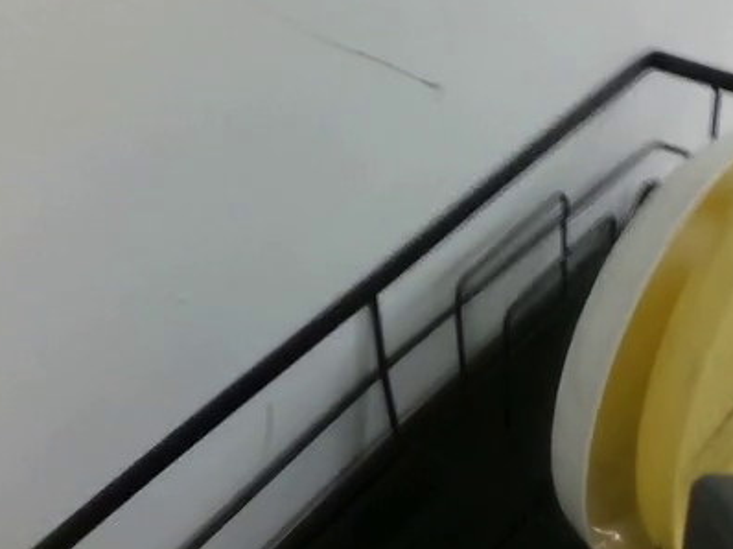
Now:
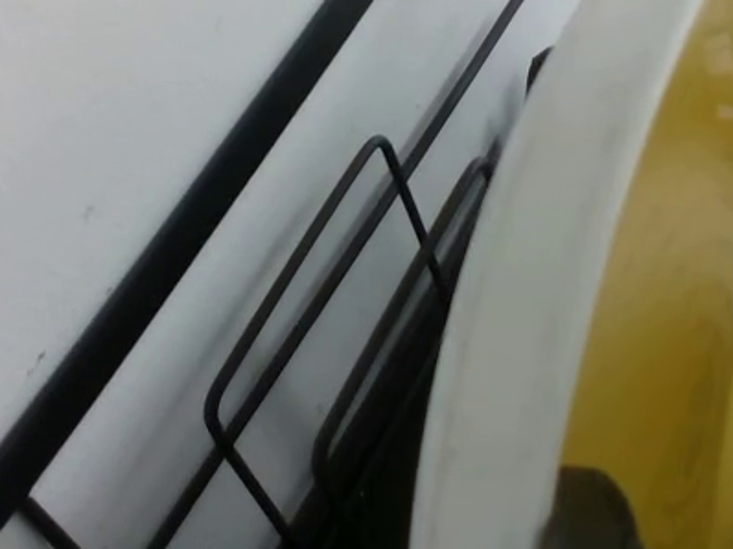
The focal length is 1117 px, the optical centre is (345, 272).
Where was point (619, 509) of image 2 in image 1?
on the gripper
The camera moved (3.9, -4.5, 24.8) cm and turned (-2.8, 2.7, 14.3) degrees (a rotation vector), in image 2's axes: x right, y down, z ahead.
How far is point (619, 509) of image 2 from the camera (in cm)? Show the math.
Match in image 1: it moves with the camera, so can't triangulate
Depth ~ 10.4 cm
